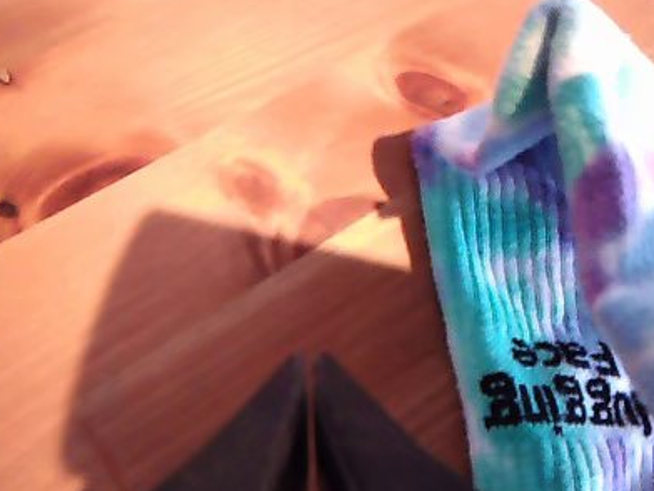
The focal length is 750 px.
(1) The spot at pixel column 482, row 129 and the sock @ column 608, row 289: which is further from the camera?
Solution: The spot at pixel column 482, row 129 sits farther back.
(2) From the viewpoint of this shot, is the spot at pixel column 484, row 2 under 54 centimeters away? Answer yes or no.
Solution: Yes
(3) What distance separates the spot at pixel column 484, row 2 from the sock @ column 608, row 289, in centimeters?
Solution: 13.5 centimeters
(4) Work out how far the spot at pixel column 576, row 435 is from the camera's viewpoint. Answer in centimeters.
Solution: It's 20.2 centimeters away.
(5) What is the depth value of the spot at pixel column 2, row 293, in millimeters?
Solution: 199 millimeters.
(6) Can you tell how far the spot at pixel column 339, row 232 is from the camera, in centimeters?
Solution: Somewhere near 22.5 centimeters.
